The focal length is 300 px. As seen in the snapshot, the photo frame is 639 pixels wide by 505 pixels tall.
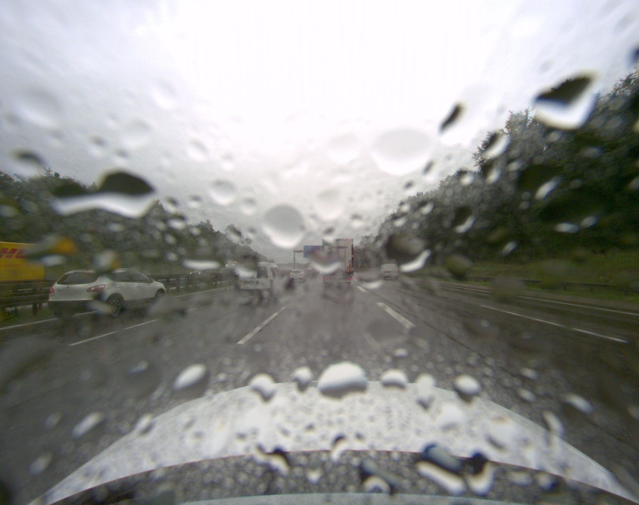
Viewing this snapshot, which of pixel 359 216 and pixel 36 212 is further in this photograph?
pixel 36 212

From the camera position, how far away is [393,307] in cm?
1154

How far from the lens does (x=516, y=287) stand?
22.7 meters

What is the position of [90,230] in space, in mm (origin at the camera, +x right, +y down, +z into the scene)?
(-47255, -4408, 65085)

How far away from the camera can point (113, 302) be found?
33.0 feet

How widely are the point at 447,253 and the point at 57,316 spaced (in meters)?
57.6

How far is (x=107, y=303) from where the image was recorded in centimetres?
989

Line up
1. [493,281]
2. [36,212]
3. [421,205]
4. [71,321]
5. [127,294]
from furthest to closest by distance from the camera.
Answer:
[421,205]
[36,212]
[493,281]
[127,294]
[71,321]

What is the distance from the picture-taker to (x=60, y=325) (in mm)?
9159

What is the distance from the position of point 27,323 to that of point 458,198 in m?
63.1

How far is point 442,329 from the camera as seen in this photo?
24.1 ft

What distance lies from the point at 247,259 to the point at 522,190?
1377 inches

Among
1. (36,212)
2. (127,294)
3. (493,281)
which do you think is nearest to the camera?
(127,294)

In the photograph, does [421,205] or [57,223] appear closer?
[57,223]

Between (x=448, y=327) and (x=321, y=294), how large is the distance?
18043 millimetres

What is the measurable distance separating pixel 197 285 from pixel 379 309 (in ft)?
59.2

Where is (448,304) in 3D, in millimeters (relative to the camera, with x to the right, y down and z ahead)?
(5263, 2099, 12050)

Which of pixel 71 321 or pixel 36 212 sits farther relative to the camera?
pixel 36 212

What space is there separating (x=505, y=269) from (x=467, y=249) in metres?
29.5

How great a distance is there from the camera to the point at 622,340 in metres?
5.77

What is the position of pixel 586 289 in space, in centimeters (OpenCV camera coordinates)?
(1578, 215, 1720)

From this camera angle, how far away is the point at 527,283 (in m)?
22.5

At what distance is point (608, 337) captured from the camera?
6.16 meters
